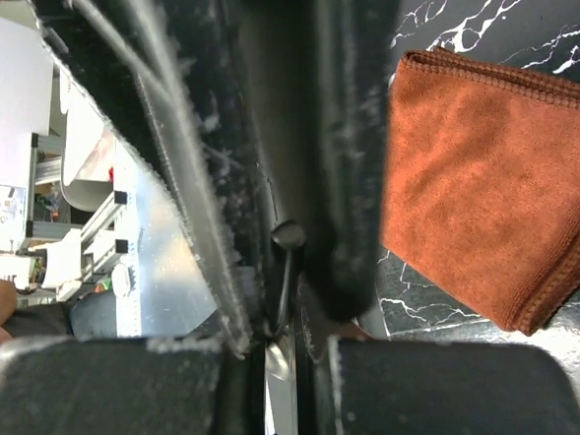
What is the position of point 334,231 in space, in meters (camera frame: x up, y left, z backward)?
(-0.002, -0.007, -0.062)

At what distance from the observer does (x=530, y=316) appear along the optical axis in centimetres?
22.0

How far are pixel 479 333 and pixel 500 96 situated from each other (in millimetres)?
159

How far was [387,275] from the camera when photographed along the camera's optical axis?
326mm

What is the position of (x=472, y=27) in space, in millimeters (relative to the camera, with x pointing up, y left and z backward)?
(145, -139, -291)

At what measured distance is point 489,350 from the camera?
1.29 inches

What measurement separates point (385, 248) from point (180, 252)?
0.370 m

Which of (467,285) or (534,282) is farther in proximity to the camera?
(467,285)

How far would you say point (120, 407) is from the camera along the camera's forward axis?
0.030 metres

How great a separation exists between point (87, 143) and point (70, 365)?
1157mm

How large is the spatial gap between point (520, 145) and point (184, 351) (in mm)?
257

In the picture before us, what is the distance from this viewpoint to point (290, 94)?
63 millimetres

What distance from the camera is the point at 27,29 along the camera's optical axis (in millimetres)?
2195

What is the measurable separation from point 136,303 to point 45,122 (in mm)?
2051

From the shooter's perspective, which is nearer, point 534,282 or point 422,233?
point 534,282

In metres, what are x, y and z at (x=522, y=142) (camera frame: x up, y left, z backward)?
(0.046, -0.142, -0.236)

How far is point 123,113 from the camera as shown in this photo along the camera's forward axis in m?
0.073

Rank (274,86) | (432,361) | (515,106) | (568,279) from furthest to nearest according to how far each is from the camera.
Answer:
1. (515,106)
2. (568,279)
3. (274,86)
4. (432,361)

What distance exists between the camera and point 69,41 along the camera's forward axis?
0.076m

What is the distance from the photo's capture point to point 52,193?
230.1 cm

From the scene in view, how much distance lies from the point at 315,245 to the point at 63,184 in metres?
1.274

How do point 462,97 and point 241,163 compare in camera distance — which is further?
point 462,97

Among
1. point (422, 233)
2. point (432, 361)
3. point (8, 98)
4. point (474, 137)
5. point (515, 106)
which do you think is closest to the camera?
point (432, 361)
